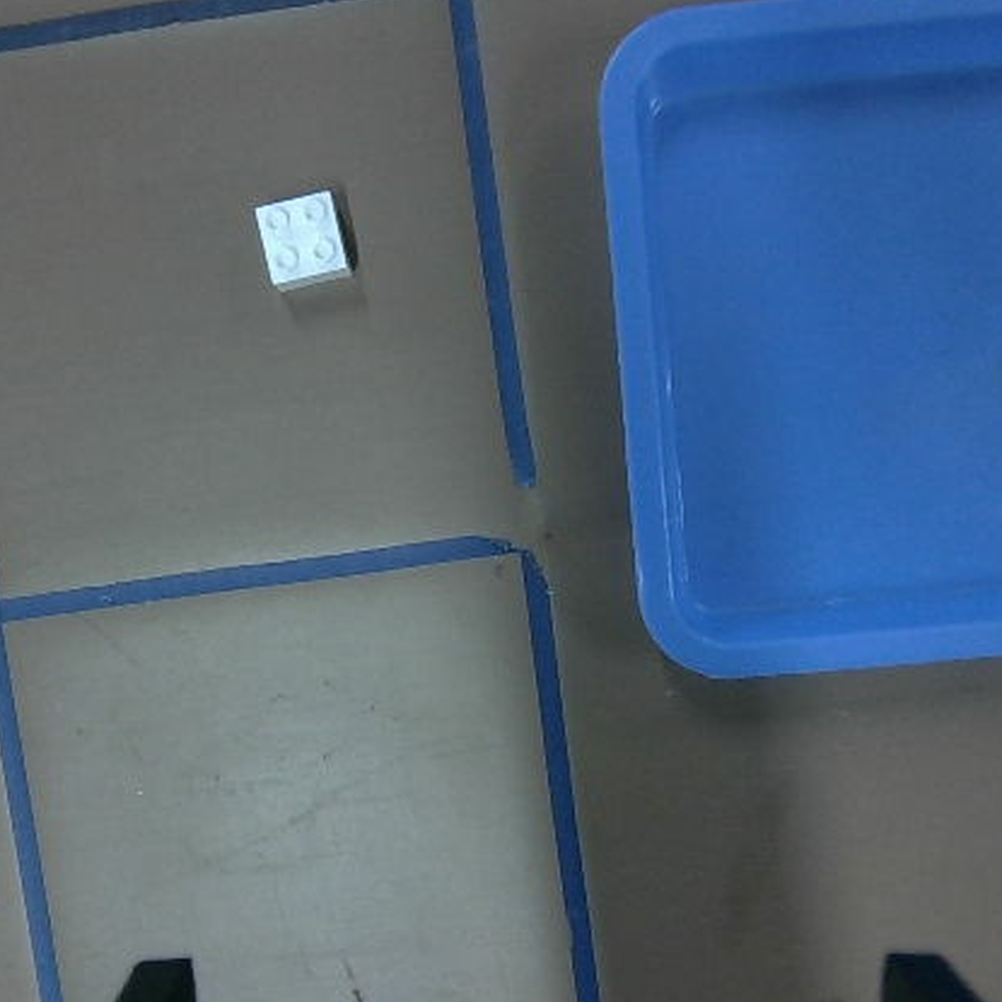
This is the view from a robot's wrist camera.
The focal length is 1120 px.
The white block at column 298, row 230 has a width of 3.4 cm.
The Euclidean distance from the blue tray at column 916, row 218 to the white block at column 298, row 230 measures 26.1 cm.
